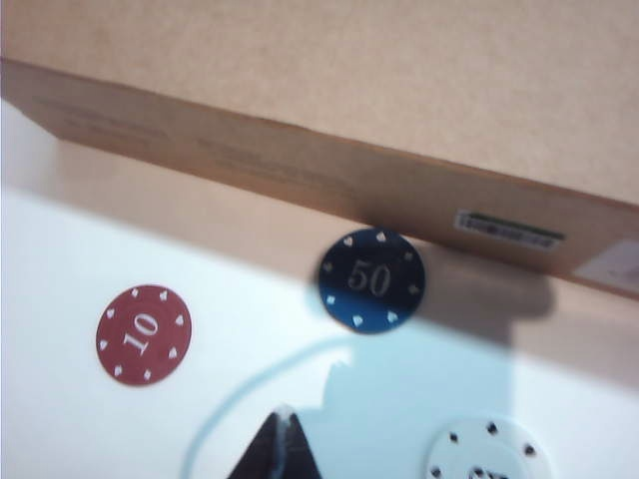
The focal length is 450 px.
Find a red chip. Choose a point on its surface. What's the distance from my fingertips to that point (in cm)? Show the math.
Where the fingertips would meet: at (282, 414), depth ≈ 9.6 cm
Red chip: at (143, 336), depth ≈ 17.6 cm
Forward = object depth - fingertip depth = 17.6 - 9.6 = 8.0 cm
Right of the fingertips ≈ -6.1 cm
Down from the fingertips ≈ 0.1 cm
Total distance = √(forward² + right² + down²) = √(8.0² + (-6.1)² + 0.1²) = 10.1 cm
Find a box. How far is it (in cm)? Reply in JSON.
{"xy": [469, 127], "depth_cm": 10.4}
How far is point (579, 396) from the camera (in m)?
0.146
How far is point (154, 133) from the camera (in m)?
0.154
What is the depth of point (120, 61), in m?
0.128
